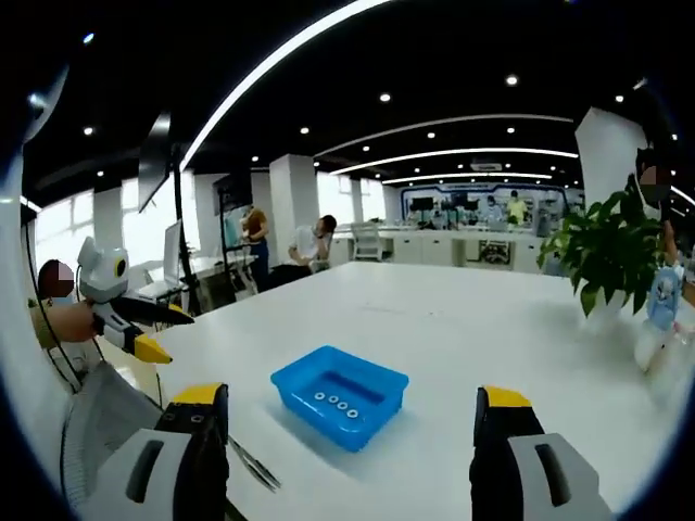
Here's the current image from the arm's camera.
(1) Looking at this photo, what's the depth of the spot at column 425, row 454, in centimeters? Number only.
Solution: 20
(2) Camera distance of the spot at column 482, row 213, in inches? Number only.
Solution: 174
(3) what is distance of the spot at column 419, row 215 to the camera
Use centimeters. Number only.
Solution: 511
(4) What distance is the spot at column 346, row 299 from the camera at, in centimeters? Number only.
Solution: 77
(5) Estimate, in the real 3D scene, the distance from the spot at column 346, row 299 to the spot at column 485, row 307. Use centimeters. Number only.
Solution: 45
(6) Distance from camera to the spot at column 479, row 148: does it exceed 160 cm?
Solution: Yes.
